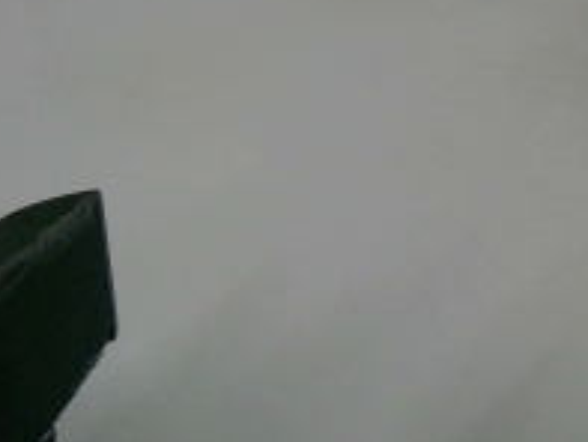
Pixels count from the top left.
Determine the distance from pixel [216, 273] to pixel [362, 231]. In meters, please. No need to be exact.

About 0.06 m, straight-line.

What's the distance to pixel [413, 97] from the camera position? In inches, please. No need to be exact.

Around 12 in.

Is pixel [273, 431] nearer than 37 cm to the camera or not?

Yes

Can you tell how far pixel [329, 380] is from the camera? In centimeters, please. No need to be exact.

Somewhere near 22 cm.

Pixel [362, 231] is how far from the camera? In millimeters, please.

260 mm, roughly.

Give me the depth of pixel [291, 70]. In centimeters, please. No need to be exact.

About 33 cm.

